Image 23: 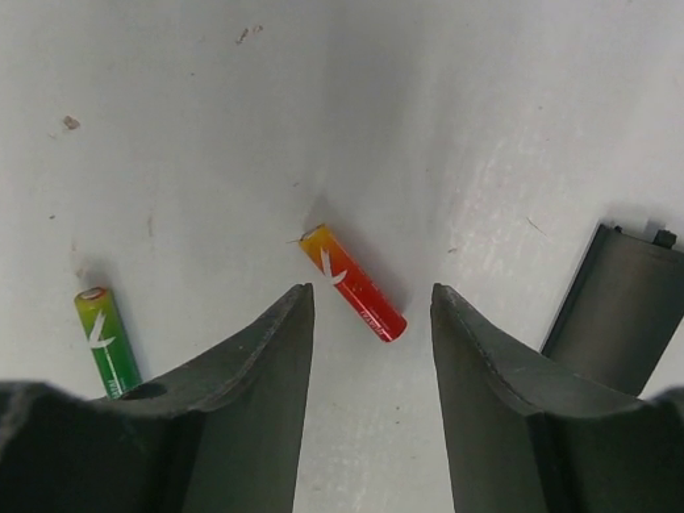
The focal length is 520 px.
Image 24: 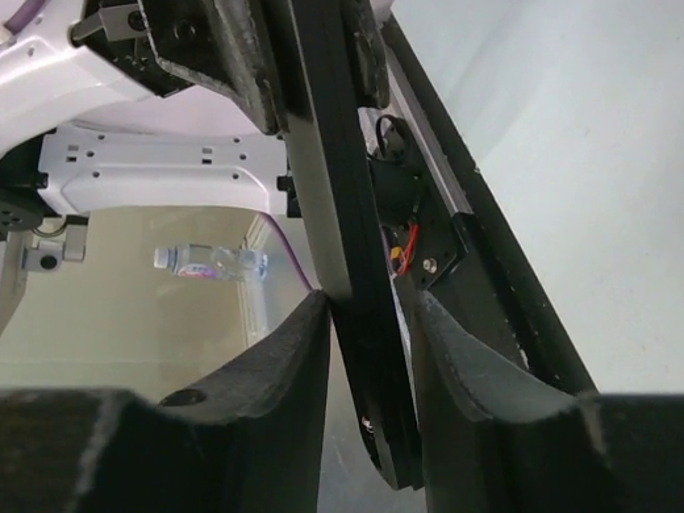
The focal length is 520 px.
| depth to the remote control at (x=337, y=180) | 10.3 centimeters |
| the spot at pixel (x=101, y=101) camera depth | 31.0 centimeters |
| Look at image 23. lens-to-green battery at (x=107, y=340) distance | 16.7 centimeters |
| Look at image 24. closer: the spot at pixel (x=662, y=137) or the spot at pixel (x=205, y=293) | the spot at pixel (x=662, y=137) |
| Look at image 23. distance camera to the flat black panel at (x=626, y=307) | 15.9 centimeters |
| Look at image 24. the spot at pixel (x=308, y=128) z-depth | 10.2 centimeters |
